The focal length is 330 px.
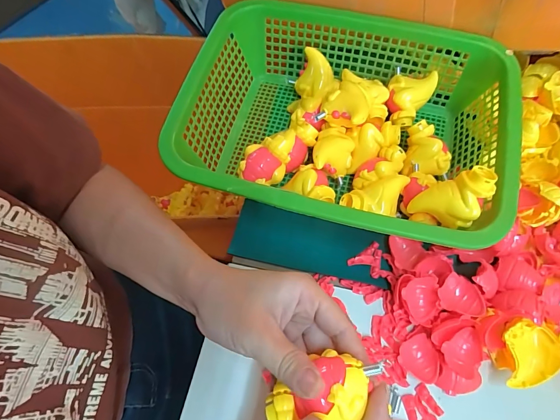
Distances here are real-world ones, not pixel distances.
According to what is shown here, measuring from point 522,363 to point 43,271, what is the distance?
1.328 ft

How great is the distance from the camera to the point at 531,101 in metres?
0.391

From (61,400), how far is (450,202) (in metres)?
0.366

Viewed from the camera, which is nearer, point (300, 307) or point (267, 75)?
point (300, 307)

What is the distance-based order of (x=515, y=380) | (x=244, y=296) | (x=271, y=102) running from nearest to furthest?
(x=244, y=296) → (x=515, y=380) → (x=271, y=102)

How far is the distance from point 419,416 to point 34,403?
0.320 meters

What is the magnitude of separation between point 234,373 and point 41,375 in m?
0.156

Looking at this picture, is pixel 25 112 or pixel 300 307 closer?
pixel 300 307

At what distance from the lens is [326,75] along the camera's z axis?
42.4 cm

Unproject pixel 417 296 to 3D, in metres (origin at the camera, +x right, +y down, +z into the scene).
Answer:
(0.142, 0.089, 0.327)

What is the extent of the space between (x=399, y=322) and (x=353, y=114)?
0.220 m

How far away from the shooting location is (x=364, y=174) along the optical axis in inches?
14.64

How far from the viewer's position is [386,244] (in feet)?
1.224

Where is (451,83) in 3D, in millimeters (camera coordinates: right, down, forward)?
(219, -161, 419)

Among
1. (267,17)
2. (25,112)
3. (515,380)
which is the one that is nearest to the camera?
(25,112)

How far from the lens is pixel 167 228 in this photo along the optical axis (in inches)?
11.01

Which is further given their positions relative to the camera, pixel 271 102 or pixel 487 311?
pixel 271 102

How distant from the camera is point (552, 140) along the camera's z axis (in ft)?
1.280

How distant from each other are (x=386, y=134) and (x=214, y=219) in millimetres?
253

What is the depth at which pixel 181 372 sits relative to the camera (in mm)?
375

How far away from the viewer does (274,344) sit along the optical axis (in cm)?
20.2

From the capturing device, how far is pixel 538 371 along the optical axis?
0.286 meters

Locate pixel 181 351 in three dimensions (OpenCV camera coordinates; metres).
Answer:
(-0.115, 0.168, 0.386)
